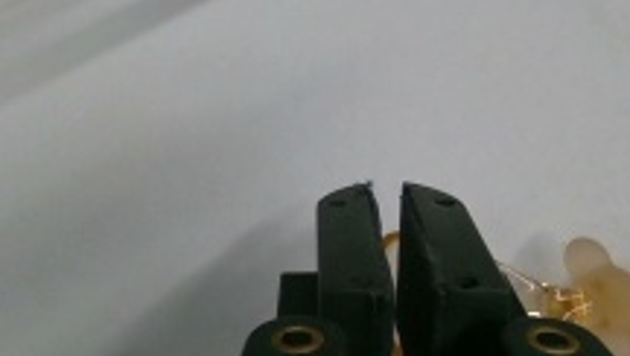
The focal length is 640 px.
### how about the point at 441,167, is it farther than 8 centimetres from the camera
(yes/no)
Yes.

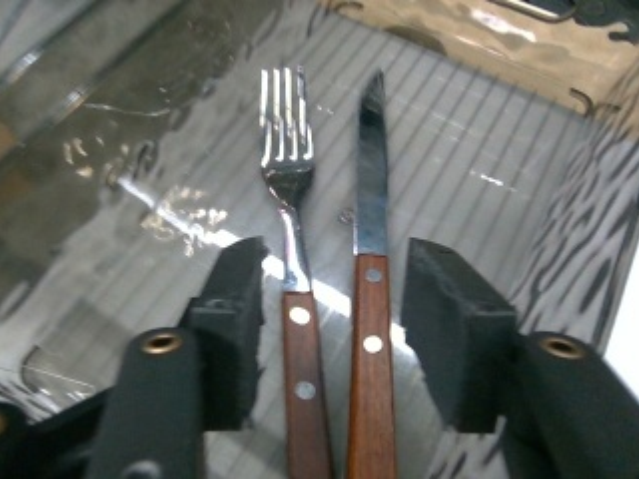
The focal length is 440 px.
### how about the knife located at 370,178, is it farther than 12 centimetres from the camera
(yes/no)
Yes.

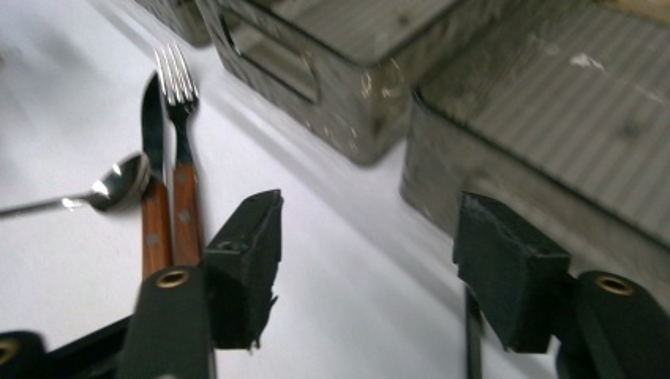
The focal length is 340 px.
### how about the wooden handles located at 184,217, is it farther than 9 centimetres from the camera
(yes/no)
Yes.

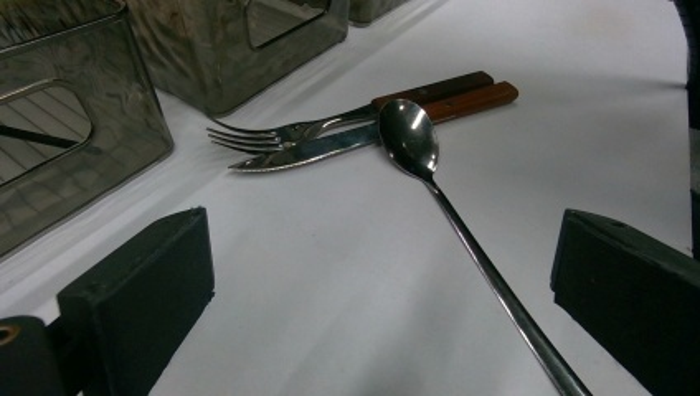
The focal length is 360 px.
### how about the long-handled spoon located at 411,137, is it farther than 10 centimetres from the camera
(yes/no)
Yes.

